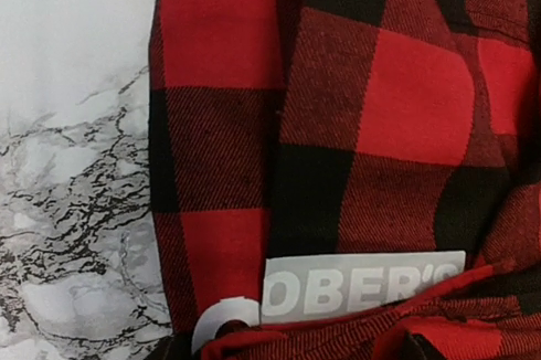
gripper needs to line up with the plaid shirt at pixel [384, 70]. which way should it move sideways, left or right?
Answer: Right.
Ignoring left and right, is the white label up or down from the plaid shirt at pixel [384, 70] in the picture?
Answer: Down.
